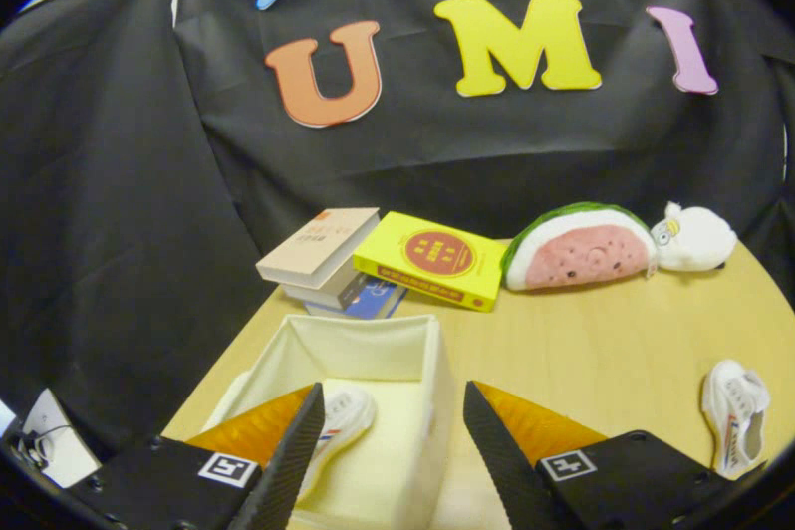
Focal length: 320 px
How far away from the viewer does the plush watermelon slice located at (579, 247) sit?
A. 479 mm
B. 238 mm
A
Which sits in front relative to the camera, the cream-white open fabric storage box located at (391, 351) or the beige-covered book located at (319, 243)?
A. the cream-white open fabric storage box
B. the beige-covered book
A
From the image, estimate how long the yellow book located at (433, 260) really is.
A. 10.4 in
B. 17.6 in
A
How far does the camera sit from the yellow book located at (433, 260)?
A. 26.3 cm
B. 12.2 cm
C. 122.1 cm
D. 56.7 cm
D
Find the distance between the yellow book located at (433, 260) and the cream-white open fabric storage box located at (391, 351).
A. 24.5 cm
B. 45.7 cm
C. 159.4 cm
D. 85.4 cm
A
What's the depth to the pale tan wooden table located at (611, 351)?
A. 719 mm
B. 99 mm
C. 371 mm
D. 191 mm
C
